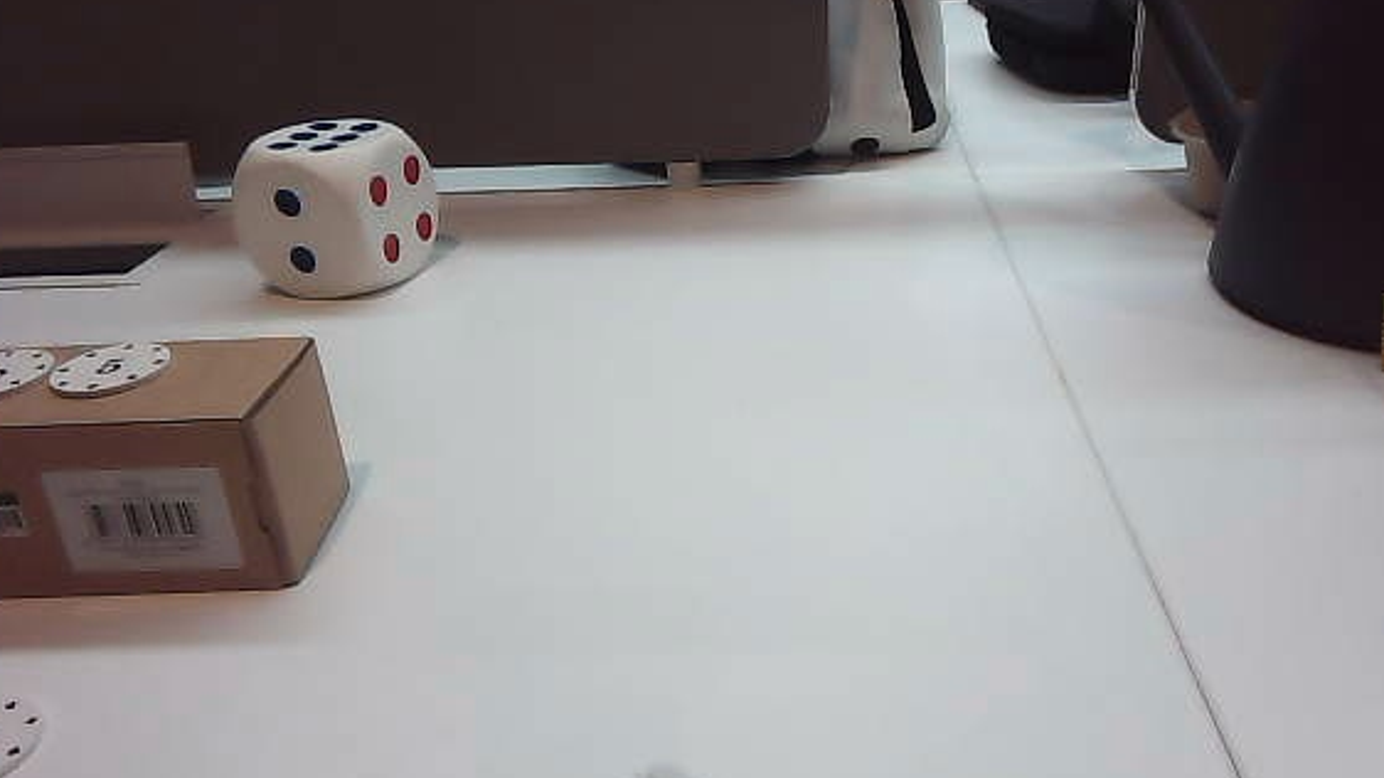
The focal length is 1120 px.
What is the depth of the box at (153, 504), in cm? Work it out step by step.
True size ~ 7.2 cm
Edge pixels: (149, 379), (157, 588)
Size in pixels = sqrt((157 - 149)**2 + (588 - 379)**2) = 209 px
Distance = focal length * true size / size in pixels = 1120 * 7.2 / 209 = 38.6 cm
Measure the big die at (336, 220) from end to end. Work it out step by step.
True size ~ 10.3 cm
Edge pixels: (336, 119), (336, 296)
Size in pixels = 296 - 119 = 177 px
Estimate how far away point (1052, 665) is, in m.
0.34
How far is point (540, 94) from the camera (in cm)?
73.8
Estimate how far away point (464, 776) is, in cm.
31.0
